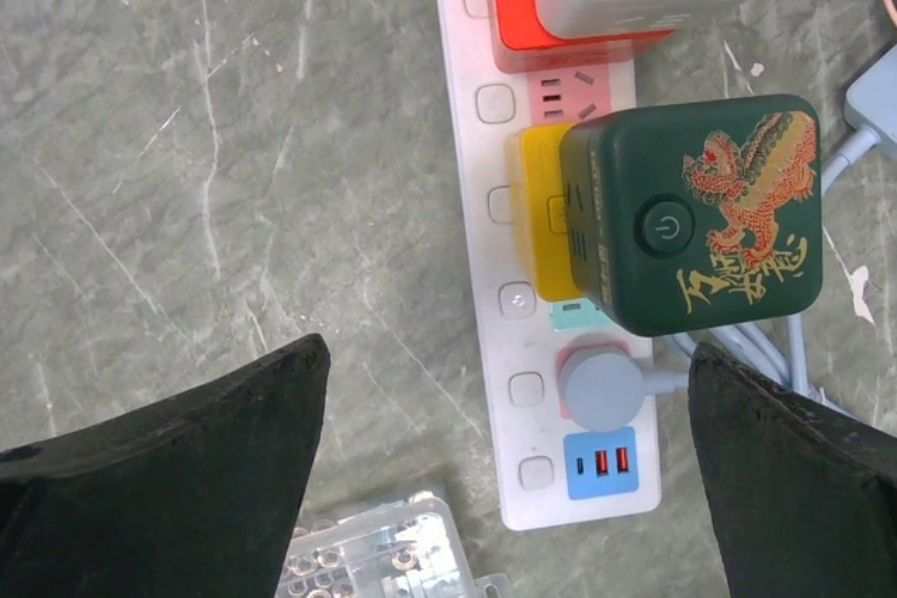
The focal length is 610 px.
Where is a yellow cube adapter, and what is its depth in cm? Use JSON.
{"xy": [532, 148], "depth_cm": 19.9}
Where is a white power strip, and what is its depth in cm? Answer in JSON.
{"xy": [523, 346], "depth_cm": 27.4}
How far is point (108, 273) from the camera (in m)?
0.29
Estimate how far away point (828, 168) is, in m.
0.31
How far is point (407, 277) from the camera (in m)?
0.30
